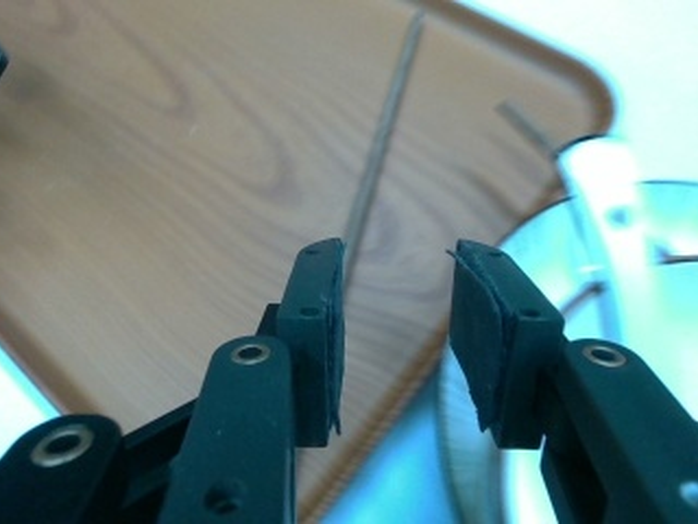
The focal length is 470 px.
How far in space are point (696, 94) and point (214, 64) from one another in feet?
0.824

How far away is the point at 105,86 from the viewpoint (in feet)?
0.807

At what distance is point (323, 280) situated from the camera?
87 mm

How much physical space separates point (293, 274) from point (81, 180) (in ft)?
0.580

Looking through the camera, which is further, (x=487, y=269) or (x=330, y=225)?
(x=330, y=225)

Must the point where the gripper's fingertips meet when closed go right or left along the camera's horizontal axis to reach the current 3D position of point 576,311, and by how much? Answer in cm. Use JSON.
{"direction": "right", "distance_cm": 4.4}

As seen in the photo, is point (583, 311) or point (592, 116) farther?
point (592, 116)

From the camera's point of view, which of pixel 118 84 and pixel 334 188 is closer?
pixel 334 188

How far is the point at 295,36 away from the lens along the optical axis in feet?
0.851

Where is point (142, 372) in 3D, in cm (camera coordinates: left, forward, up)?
(7.8, 18.0, -4.2)

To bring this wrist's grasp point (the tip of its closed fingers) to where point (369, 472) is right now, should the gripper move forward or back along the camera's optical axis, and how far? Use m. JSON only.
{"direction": "forward", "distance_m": 0.051}

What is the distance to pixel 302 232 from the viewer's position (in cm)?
20.4

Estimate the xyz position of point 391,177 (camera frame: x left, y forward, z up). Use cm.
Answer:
(-1.9, 21.6, 3.8)

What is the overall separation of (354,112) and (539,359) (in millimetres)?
184

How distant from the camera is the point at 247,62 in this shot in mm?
251

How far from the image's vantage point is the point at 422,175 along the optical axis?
0.216 metres

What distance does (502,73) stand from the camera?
0.800 ft

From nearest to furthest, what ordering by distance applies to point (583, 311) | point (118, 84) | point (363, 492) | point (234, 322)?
point (583, 311), point (363, 492), point (234, 322), point (118, 84)

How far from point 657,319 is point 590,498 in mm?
64

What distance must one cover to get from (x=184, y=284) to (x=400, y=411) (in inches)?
3.97

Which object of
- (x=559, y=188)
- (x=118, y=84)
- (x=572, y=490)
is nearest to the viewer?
(x=572, y=490)

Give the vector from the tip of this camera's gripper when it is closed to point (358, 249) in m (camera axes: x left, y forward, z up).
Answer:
(0.006, 0.088, 0.014)

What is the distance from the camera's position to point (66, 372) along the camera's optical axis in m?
0.181

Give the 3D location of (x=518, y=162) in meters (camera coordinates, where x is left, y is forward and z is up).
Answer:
(-0.079, 0.218, 0.046)

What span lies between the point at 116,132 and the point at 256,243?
0.097 metres

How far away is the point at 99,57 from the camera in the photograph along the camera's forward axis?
0.255m

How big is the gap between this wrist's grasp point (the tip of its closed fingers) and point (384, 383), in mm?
72
